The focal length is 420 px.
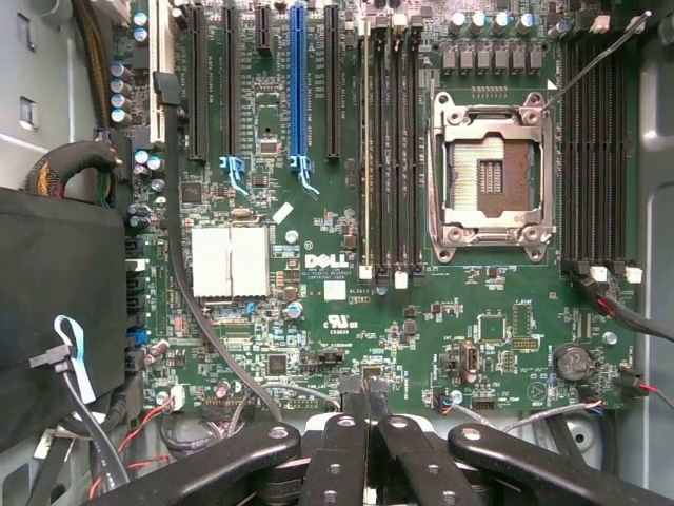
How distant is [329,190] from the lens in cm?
25.6

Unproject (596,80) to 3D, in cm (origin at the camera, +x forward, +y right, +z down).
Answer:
(25.1, 16.0, -10.9)

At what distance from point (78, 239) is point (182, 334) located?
9.1 centimetres

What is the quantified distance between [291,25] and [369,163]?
0.309ft

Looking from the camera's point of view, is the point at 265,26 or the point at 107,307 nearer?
the point at 107,307

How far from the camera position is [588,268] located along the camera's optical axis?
0.24m

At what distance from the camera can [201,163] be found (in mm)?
257

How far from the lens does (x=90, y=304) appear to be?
0.20 m

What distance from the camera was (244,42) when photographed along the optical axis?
0.836 feet

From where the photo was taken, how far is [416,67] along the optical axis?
0.25 metres

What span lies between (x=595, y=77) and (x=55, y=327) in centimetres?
31.7

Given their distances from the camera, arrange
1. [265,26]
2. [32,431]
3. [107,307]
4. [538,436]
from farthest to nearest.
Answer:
[538,436], [265,26], [107,307], [32,431]

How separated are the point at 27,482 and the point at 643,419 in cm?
34.4

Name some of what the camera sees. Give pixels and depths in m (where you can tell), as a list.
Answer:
- black cable [201,318]
- white square heatsink [224,260]: 0.250 m
- open processor socket [493,174]: 0.253 m

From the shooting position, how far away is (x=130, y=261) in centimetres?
24.8

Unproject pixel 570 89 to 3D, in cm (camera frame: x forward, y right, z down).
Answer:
(25.1, 14.3, -10.3)

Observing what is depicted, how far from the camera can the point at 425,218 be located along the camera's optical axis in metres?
0.26

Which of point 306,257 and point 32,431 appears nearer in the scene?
point 32,431
